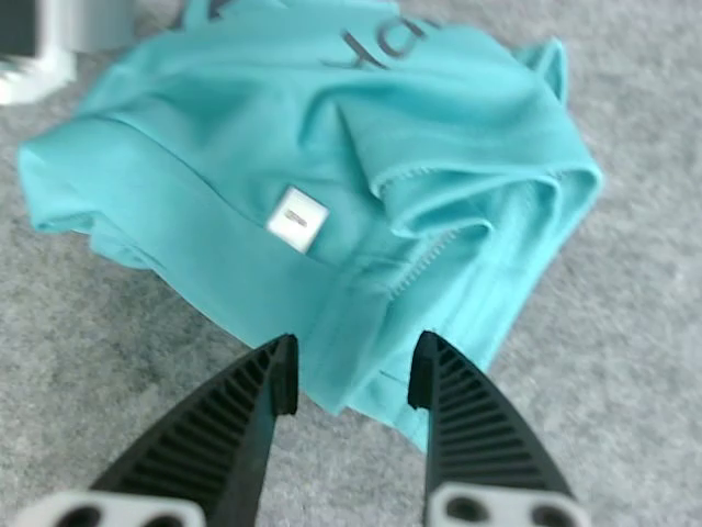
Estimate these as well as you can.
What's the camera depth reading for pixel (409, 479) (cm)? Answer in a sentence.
The photo places pixel (409, 479) at a depth of 17.1cm.
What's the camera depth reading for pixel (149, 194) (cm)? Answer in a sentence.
The photo places pixel (149, 194) at a depth of 14.6cm.
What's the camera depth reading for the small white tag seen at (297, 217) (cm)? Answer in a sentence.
The photo places the small white tag seen at (297, 217) at a depth of 15.5cm.
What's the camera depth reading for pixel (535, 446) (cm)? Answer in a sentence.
The photo places pixel (535, 446) at a depth of 8.9cm.
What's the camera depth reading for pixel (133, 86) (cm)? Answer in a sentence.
The photo places pixel (133, 86) at a depth of 15.9cm.
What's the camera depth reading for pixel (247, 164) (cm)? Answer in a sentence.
The photo places pixel (247, 164) at a depth of 14.9cm.
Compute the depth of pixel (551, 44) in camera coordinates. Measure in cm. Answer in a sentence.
By my estimate, pixel (551, 44) is 16.3cm from the camera.
